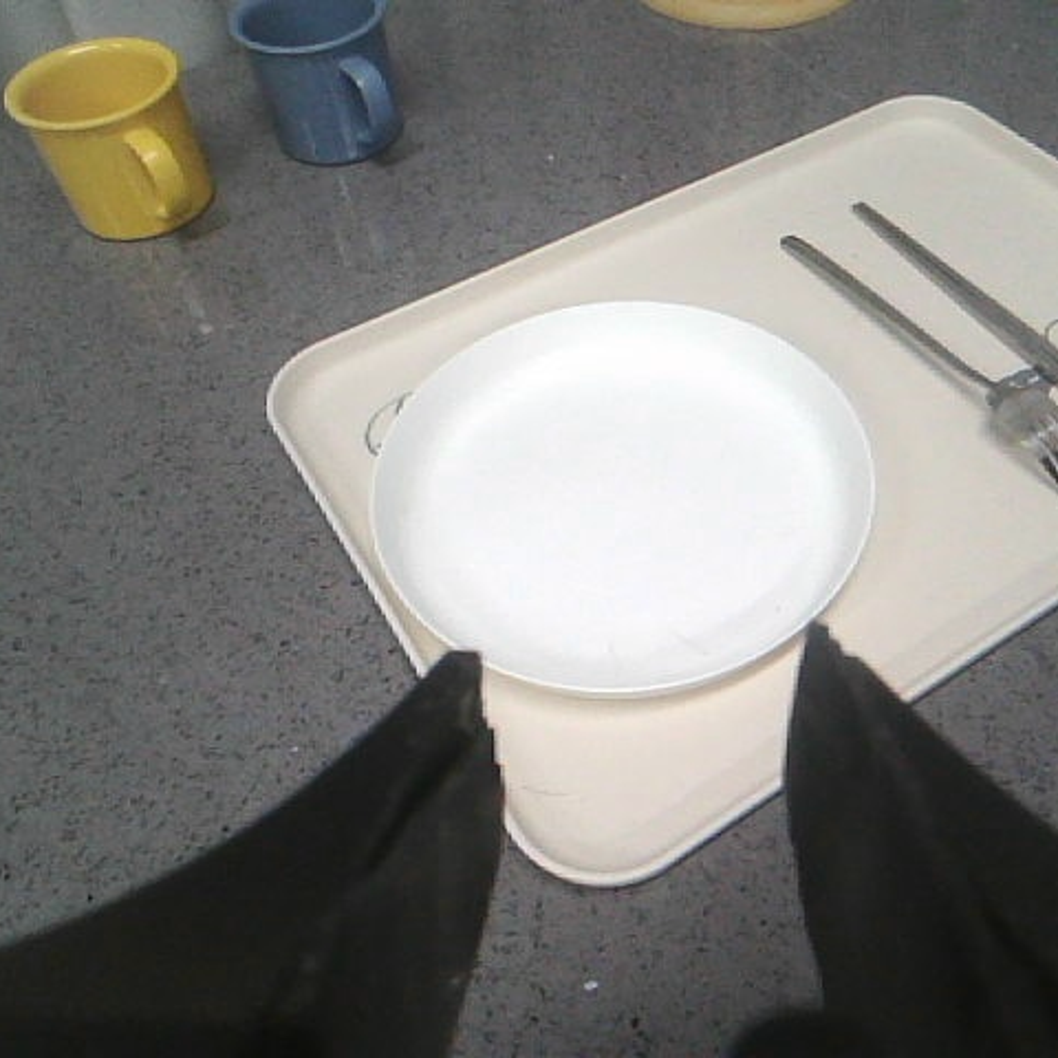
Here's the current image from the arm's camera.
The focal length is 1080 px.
I need the width of the round white plate. 18.1 cm.
the tray or the round white plate nearer to camera The tray.
what's the real distance the round white plate near (622, 501) to the fork near (1030, 419) 15.7 cm.
How far into the scene is the fork, counting from the camera? 41.0 cm.
